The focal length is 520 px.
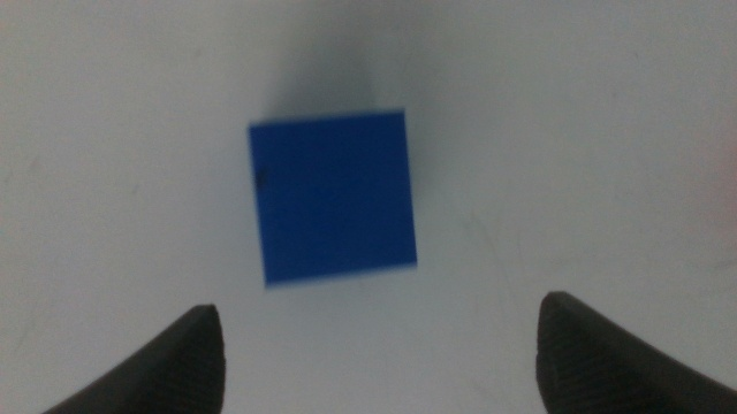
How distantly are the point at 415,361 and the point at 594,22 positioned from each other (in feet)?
0.550

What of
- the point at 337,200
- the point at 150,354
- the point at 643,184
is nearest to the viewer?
the point at 150,354

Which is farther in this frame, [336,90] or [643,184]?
[643,184]

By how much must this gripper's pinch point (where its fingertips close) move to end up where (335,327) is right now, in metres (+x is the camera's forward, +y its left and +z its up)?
(0.102, 0.020, -0.021)

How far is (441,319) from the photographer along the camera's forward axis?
0.227 meters

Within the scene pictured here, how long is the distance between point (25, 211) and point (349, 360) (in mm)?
140

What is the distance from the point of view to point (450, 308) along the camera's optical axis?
227 millimetres

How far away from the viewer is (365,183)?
0.166 meters

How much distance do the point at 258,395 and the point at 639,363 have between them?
0.169m

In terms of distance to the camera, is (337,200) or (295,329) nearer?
(337,200)

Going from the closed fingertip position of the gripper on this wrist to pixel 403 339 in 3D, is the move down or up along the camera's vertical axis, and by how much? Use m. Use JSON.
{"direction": "down", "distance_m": 0.028}

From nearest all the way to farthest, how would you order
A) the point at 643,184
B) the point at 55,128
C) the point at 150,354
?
the point at 150,354 < the point at 55,128 < the point at 643,184

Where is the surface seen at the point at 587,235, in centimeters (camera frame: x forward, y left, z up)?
(23.4, -9.6, -1.1)

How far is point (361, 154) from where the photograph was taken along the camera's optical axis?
0.542 feet

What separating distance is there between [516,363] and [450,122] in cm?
11.1

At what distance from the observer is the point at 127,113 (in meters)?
0.203

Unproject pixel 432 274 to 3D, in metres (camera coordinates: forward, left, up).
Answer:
(0.225, -0.025, -0.028)

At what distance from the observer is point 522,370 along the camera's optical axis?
0.767 feet

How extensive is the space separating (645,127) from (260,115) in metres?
0.169

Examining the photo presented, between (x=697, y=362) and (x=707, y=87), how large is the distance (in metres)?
0.128

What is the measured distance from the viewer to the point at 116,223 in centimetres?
20.5

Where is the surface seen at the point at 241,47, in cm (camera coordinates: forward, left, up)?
(20.8, 5.3, 6.4)

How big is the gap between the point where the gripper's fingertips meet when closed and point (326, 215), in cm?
5.5

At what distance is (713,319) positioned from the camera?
0.246 metres

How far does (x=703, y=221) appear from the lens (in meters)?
0.242

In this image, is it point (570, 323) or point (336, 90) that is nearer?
point (570, 323)

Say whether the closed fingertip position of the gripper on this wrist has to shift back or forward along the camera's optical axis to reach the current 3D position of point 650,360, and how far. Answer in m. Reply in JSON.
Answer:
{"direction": "back", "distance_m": 0.033}
